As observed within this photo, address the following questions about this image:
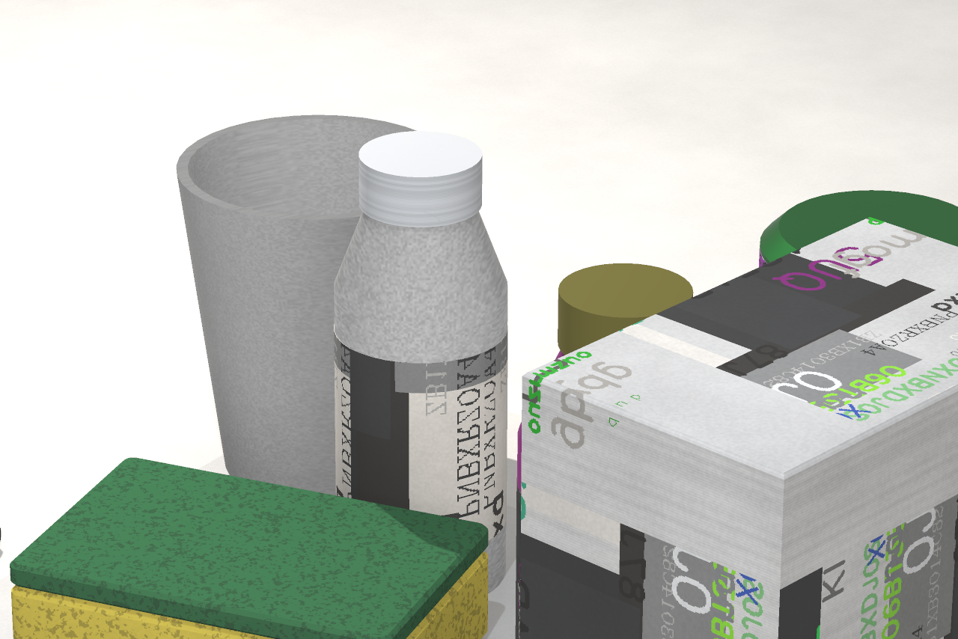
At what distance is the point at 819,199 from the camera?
92.7cm

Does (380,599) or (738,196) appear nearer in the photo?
(380,599)

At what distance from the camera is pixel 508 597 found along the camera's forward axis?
103.8 cm

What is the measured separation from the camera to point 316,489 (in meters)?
1.08

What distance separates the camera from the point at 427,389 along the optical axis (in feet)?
3.31

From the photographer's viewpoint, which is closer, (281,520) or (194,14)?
(281,520)

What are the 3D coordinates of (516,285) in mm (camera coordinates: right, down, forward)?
(11, -10, 1216)

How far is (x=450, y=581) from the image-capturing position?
3.238 feet

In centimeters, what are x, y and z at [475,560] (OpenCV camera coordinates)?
(-0.1, 5.8, 100.5)

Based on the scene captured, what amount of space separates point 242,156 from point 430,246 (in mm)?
116

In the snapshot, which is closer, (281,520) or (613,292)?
(613,292)

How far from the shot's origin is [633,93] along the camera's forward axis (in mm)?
1359

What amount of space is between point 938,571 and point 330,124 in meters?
0.36

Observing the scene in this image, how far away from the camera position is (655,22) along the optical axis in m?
1.42

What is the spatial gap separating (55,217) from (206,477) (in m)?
0.25

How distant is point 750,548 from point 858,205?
0.20m

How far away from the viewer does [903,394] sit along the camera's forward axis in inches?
29.95
